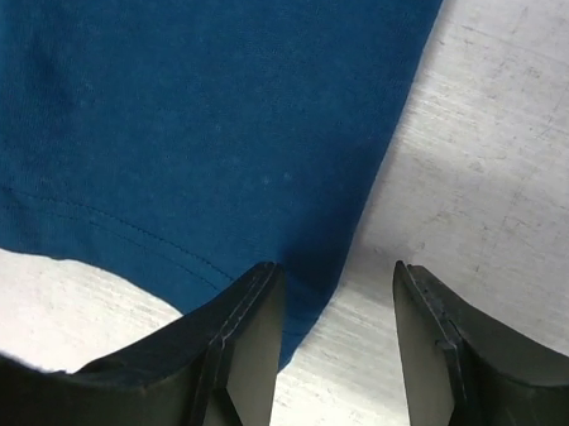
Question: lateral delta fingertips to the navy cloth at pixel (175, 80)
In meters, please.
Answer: 0.045 m to the left

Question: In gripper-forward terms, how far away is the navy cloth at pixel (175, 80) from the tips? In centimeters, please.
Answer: ~3.9 cm

